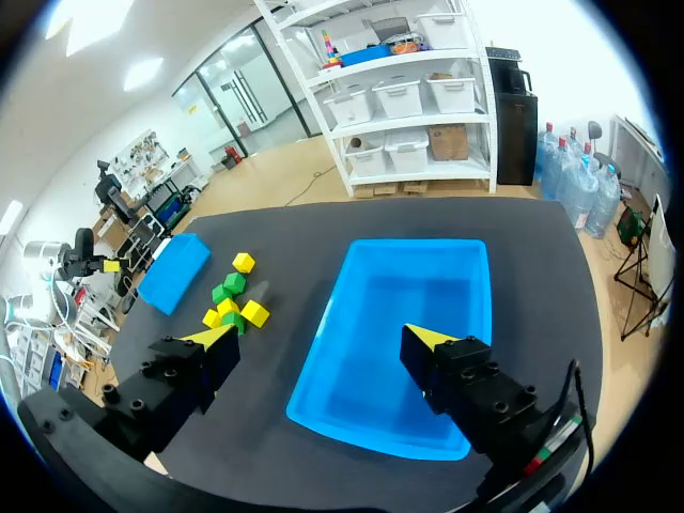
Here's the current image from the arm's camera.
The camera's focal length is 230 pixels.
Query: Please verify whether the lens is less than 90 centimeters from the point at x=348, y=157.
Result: No.
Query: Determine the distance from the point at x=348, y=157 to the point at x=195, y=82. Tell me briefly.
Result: Roughly 393.9 centimeters.
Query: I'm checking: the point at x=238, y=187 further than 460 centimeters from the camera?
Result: No.
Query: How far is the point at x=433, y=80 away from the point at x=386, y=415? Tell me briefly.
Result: I get 143.7 centimeters.
